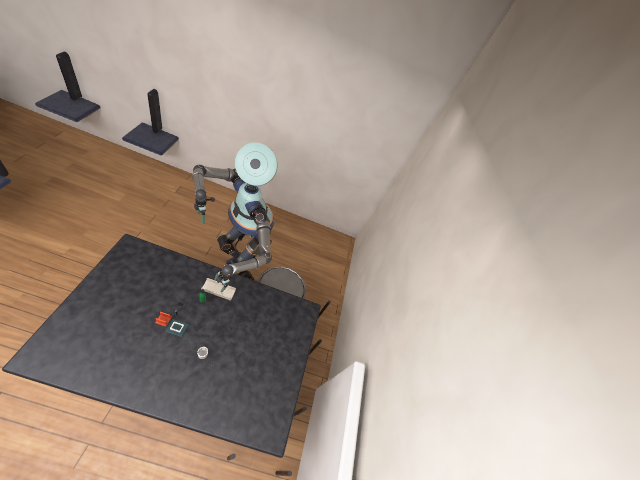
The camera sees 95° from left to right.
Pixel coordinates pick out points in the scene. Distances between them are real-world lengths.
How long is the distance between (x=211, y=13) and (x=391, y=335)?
2.81 metres

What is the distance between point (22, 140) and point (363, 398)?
436.4 centimetres

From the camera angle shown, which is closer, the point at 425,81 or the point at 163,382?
the point at 163,382

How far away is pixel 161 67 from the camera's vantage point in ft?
9.17

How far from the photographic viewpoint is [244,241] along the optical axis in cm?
335.8

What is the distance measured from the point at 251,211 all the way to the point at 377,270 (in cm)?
117.3

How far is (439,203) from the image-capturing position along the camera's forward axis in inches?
73.11

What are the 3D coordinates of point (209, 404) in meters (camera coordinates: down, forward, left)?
(0.951, 1.703, 0.639)

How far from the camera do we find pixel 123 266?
2019 millimetres

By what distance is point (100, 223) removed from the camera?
9.716ft

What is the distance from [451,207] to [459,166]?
0.29 m

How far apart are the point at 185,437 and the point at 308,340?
1179 mm

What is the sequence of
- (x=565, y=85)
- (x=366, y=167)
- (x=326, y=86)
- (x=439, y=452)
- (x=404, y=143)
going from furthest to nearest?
(x=366, y=167)
(x=404, y=143)
(x=326, y=86)
(x=565, y=85)
(x=439, y=452)

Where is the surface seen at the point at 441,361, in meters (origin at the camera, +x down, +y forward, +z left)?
(0.520, 1.261, -0.520)

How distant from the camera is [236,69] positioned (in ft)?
8.71

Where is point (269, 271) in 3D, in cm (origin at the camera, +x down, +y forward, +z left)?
(27.8, 260.3, 44.6)

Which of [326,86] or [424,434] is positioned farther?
[326,86]

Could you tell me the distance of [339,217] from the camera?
371.6 centimetres

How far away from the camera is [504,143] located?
55.77 inches

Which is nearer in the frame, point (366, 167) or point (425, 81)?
point (425, 81)

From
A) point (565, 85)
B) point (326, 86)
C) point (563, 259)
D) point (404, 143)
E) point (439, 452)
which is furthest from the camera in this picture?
point (404, 143)

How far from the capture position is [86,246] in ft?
9.13

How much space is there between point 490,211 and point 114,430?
2772 mm
